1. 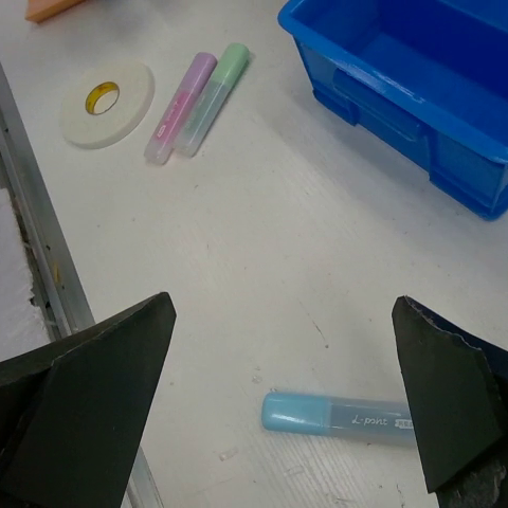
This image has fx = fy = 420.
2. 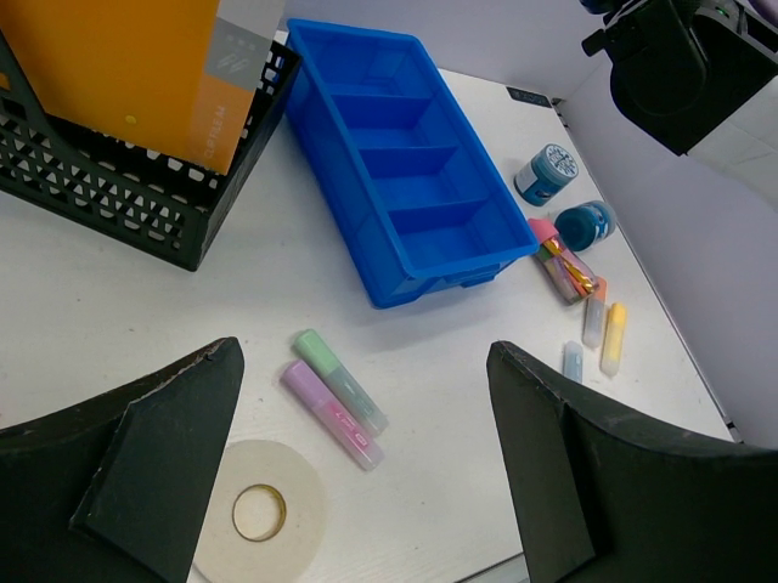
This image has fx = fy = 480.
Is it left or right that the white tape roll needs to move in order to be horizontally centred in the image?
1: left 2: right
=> 2
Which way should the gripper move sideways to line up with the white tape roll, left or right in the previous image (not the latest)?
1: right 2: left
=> 2
